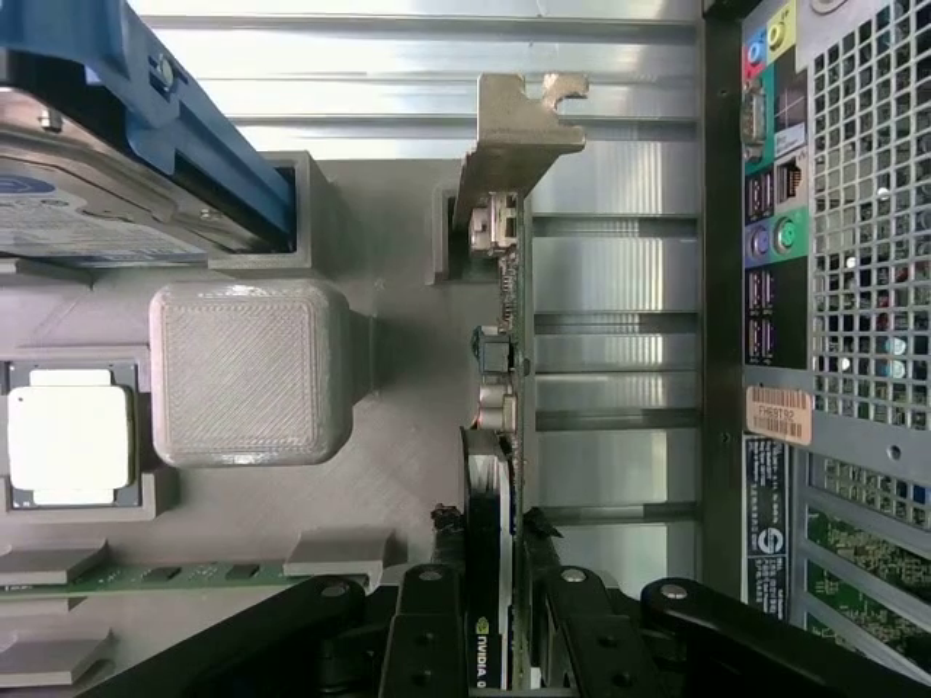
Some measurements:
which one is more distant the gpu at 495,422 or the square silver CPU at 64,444 The square silver CPU is farther.
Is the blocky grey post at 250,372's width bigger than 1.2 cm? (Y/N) Y.
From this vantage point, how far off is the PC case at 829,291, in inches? About 6.9 in from the camera.
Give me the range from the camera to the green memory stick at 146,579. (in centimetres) That's 20.8 cm.
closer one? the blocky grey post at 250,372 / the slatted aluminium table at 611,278 The blocky grey post is closest.
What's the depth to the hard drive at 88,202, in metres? About 0.123 m from the camera.
